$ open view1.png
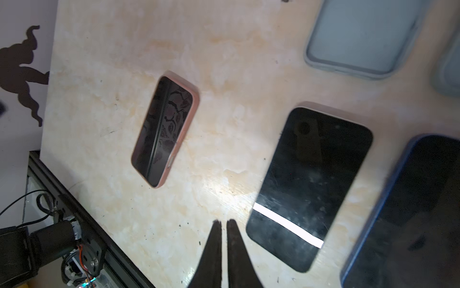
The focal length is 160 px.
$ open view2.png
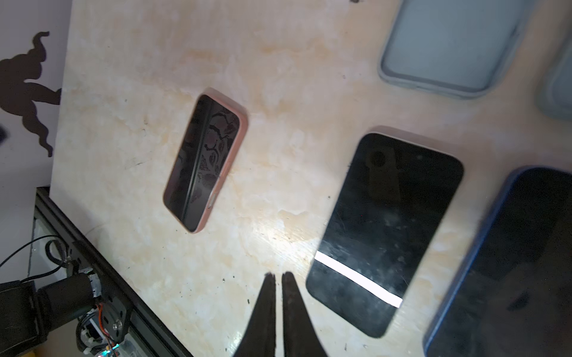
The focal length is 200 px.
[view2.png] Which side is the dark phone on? Right
